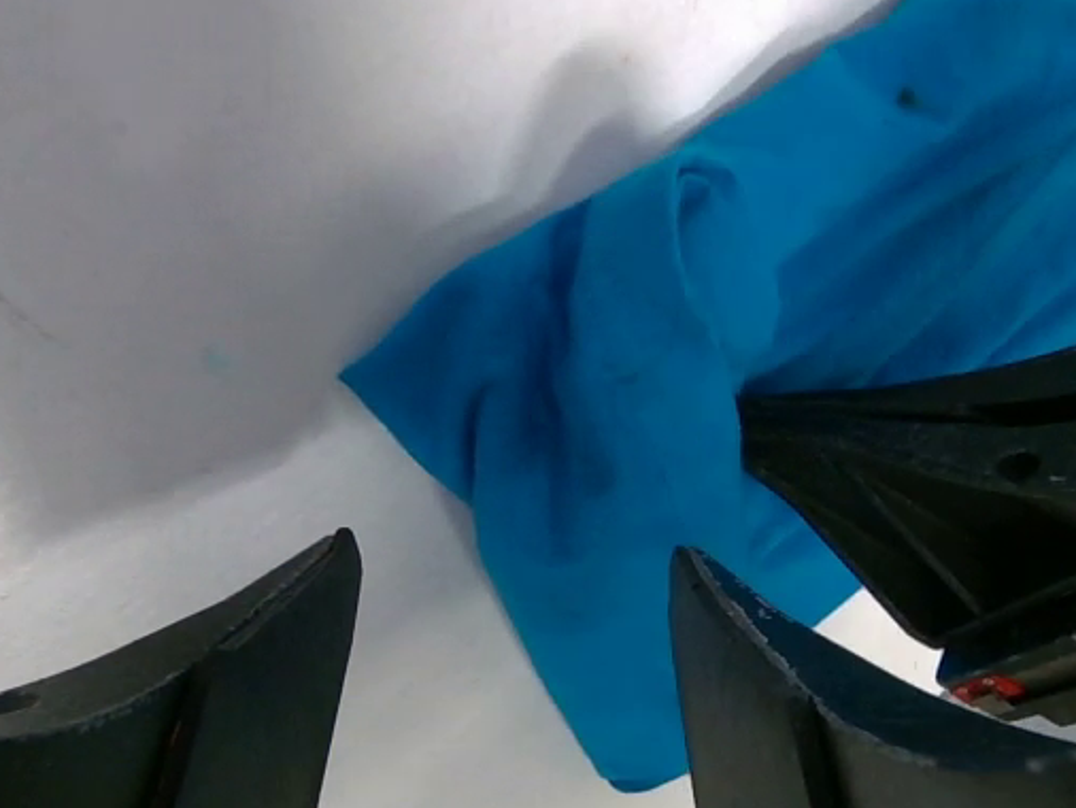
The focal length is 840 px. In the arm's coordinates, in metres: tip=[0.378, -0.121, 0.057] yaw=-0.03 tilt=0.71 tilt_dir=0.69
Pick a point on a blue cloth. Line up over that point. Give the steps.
Blue cloth: at (985, 181)
Where the gripper would land: (406, 465)
Gap right in the image ≈ 0.167 m
Gap up in the image ≈ 0.053 m
Image right, in the arm's axes = (cos(yaw), sin(yaw)) = (cos(-0.03), sin(-0.03)) = (1.000, -0.030)
Image up, in the arm's axes = (-sin(yaw), cos(yaw)) = (0.030, 1.000)
Move = gap right * image right + gap up * image up = 0.167 * (1.000, -0.030) + 0.053 * (0.030, 1.000) = (0.169, 0.048) m
Target = tip + move = (0.378, -0.121) + (0.169, 0.048) = (0.547, -0.073) m
Distance to move = sqrt(0.169^2 + 0.048^2) = 0.176 m
Already lined up (within 0.02 m)? 0.176 >= 0.02, so no
